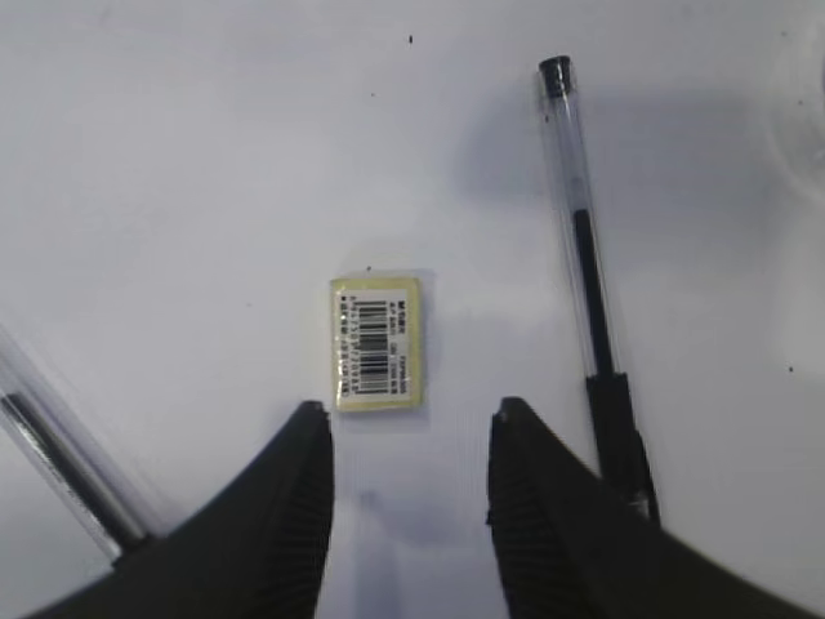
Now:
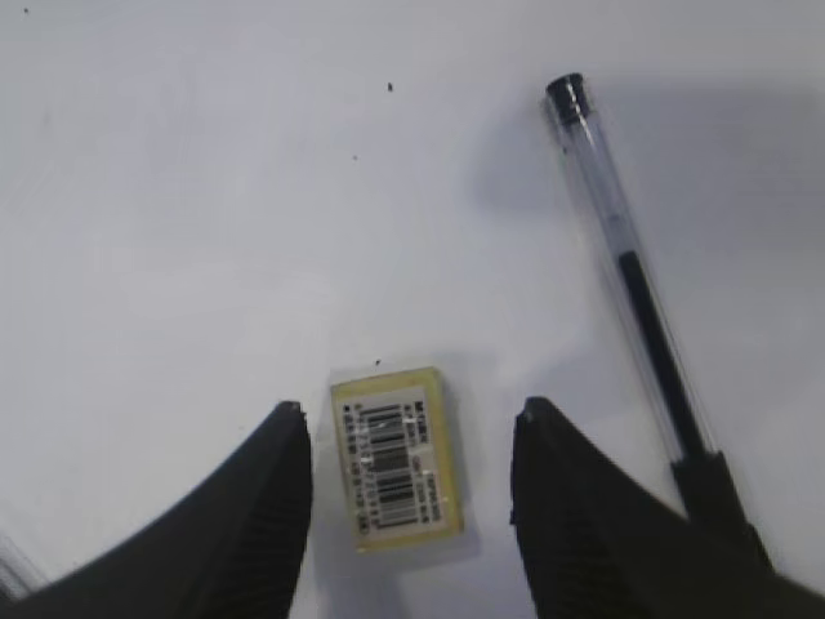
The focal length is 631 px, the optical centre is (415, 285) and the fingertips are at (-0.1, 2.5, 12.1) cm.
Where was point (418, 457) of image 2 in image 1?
[395, 343]
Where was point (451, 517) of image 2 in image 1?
[414, 392]
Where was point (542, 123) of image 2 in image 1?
[531, 92]
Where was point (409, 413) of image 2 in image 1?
[393, 309]
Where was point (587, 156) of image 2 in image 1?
[563, 128]
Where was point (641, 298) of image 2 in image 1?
[586, 247]
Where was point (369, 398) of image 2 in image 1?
[362, 293]
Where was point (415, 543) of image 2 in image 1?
[384, 408]
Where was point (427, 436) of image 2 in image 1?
[404, 328]
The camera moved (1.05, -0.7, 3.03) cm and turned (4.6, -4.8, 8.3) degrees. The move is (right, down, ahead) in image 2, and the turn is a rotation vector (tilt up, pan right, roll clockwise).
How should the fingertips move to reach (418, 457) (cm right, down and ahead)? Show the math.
Match in image 1: (395, 343)
Lens distortion: small
With the camera's turn undone = (395, 343) rotated by (-4.6, 4.8, -8.3) degrees = (460, 393)
Parallax in y = 393 - 457 = -64 px
Pixels from centre = 393 - 285 = 108 px
Depth = (focal length * move down - pixels from centre * move ahead) / parallax = (631 * (-0.7) - 108 * 3.03) / (-64) = (-441.7 - 327.24) / (-64) = -768.94 / (-64) = 12.0 cm
Right of the camera = (x - centre x) * depth / focal length = (418 - 415) * 12.0 / 631 = 0.1 cm
Down from the camera = (y - centre y) * depth / focal length = (457 - 285) * 12.0 / 631 = 3.3 cm
From the fingertips = (right, down, depth) - fingertips = (0.1, 3.3, 12.0) - (-0.1, 2.5, 12.1) = (0.2, 0.8, -0.1) cm
Is that point where the fingertips would close? yes
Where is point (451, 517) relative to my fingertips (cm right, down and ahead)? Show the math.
Match in image 1: (414, 392)
Lens distortion: small
With the camera's turn undone = (414, 392) rotated by (-4.6, 4.8, -8.3) degrees = (487, 441)
Parallax in y = 441 - 517 = -76 px
Pixels from centre = 441 - 285 = 156 px
Depth = (focal length * move down - pixels from centre * move ahead) / parallax = (631 * (-0.7) - 156 * 3.03) / (-76) = (-441.7 - 472.68) / (-76) = -914.38 / (-76) = 12.0 cm
Right of the camera = (x - centre x) * depth / focal length = (451 - 415) * 12.0 / 631 = 0.7 cm
Down from the camera = (y - centre y) * depth / focal length = (517 - 285) * 12.0 / 631 = 4.4 cm
From the fingertips = (right, down, depth) - fingertips = (0.7, 4.4, 12.0) - (-0.1, 2.5, 12.1) = (0.8, 1.9, -0.1) cm
Is that point where the fingertips would close? maybe
